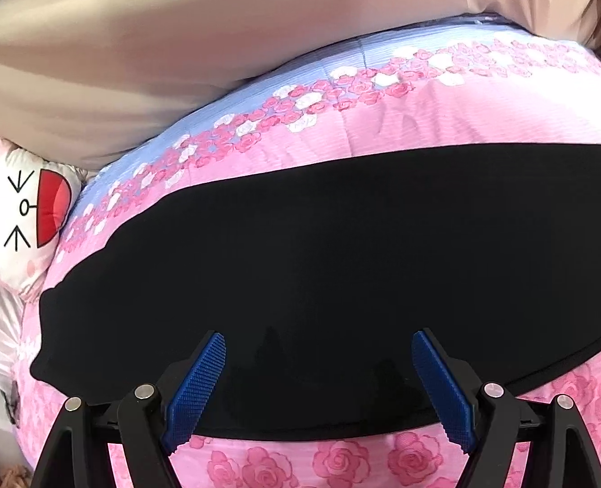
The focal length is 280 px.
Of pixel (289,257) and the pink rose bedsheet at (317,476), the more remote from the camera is pixel (289,257).
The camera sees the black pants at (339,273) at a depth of 0.173 m.
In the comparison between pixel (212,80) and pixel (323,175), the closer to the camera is pixel (323,175).
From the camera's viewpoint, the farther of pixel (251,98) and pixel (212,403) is pixel (251,98).
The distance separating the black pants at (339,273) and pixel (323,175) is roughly 0.088 m.
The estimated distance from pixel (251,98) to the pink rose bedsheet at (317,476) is 0.476 m.
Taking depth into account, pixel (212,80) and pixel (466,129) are 0.405 m apart.
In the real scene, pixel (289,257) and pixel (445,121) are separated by 0.201 m, point to point.
